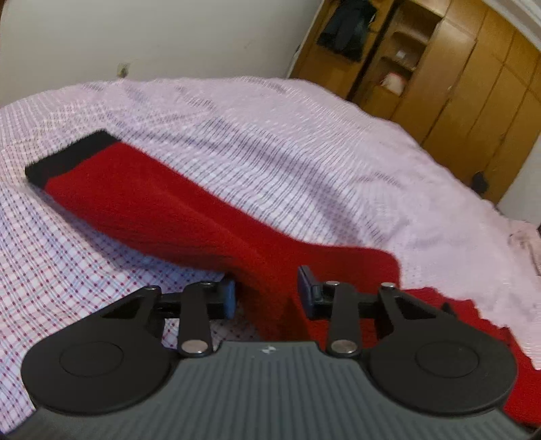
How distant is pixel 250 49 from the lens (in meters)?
2.170

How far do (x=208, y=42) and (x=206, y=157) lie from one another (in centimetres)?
194.3

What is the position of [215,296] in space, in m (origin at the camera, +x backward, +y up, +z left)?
(-0.096, -0.034, 0.022)

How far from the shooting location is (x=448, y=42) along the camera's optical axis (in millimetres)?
1667

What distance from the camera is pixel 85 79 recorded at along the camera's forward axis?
1015 mm

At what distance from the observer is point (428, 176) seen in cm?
75.2

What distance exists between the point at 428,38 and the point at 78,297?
3.361 m

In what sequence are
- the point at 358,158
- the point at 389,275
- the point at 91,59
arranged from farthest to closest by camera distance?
the point at 91,59, the point at 358,158, the point at 389,275

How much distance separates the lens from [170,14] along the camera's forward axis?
118.2 centimetres

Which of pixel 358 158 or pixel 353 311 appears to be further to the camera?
pixel 358 158

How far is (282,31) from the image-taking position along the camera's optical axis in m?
2.378

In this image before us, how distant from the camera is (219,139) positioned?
308 mm

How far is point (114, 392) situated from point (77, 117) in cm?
33.7

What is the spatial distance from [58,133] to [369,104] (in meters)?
2.939

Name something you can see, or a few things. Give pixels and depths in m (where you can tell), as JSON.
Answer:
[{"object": "black cuff", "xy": [68, 157], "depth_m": 0.185}, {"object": "checked bedsheet", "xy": [304, 142], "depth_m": 0.454}, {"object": "red cardigan", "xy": [189, 217]}]

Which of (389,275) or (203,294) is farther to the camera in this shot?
(389,275)

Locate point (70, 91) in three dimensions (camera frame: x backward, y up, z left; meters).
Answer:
(-0.286, 0.201, 0.331)

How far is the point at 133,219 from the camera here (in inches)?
5.68
